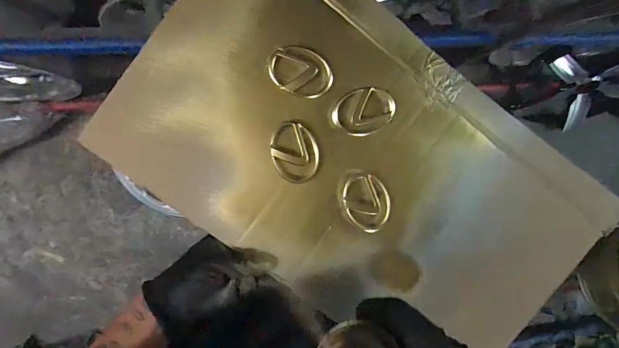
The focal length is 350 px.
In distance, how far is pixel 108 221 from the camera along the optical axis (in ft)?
4.255

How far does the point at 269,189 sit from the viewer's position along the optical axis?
14.88 inches

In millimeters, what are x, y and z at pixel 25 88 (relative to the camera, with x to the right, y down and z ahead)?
(-840, -252, 1026)

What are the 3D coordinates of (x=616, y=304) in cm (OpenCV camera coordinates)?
(129.8, 55.5, 146.9)

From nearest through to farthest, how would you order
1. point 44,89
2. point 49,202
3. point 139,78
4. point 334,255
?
point 139,78 → point 334,255 → point 44,89 → point 49,202

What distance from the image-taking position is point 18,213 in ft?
4.118

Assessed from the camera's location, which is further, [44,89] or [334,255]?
[44,89]

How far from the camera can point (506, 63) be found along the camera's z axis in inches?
51.32

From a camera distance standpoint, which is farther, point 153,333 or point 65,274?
point 65,274

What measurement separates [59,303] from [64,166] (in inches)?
19.98

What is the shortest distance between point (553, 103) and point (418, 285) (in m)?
1.461

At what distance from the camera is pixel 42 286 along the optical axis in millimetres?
1272

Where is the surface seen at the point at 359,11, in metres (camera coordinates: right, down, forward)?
(0.050, -0.165, 0.351)

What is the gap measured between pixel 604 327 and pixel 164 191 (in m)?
1.954

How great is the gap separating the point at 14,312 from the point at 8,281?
0.121 meters

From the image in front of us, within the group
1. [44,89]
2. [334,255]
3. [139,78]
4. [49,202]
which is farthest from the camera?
[49,202]

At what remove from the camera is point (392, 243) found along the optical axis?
0.379 meters

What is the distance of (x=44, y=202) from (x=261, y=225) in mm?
1263

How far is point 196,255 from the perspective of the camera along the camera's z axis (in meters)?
0.363

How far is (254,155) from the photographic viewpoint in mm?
375

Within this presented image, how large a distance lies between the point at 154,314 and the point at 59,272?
1.218 m

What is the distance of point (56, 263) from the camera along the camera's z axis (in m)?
1.262

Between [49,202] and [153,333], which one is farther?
[49,202]
